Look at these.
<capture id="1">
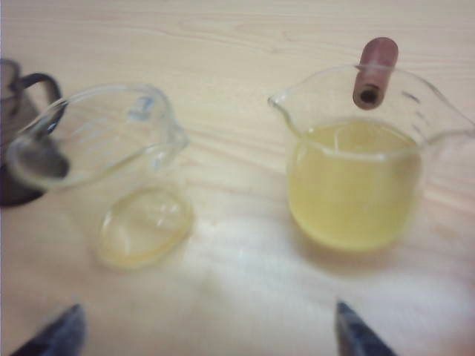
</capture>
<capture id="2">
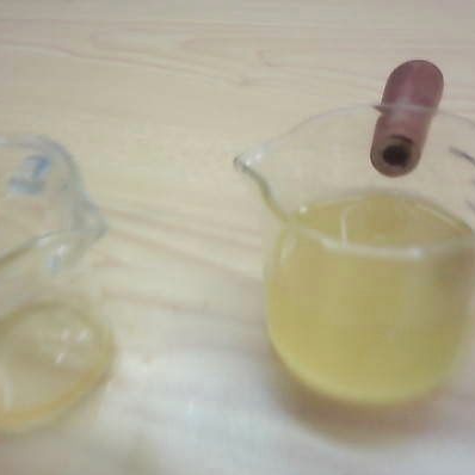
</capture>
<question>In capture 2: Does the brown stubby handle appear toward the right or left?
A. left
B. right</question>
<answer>B</answer>
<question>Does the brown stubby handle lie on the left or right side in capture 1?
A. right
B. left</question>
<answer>A</answer>
